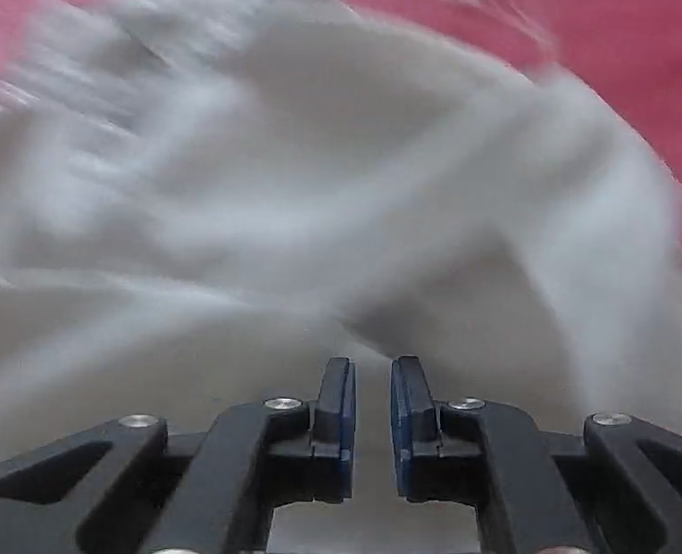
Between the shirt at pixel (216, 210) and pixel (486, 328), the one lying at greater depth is the shirt at pixel (216, 210).
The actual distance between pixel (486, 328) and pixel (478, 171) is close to 0.074 m.
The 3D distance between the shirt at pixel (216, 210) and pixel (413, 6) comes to 0.158 m.
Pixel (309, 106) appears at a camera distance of 0.257 m.
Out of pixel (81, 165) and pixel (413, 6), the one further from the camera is pixel (413, 6).
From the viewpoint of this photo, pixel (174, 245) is 0.225 m away.
